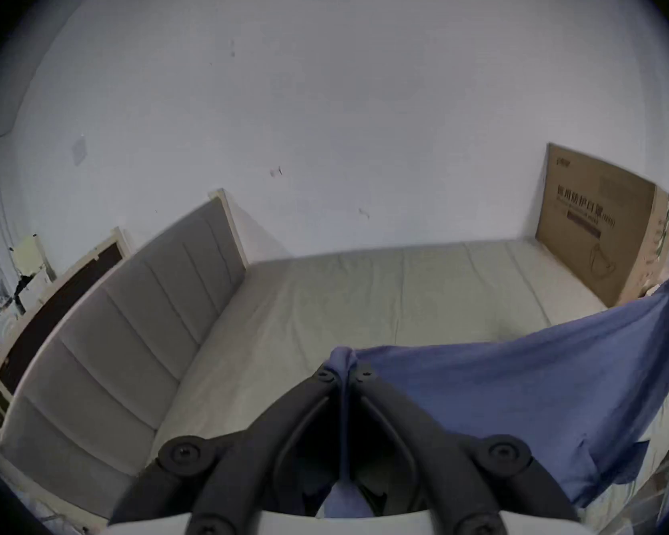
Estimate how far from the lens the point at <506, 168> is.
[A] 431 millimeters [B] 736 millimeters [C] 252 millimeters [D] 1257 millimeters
[B]
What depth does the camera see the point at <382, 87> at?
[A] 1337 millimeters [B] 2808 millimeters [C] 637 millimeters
[C]
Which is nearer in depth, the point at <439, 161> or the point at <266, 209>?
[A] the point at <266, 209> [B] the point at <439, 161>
[B]
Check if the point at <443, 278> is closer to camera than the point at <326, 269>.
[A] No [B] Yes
[B]
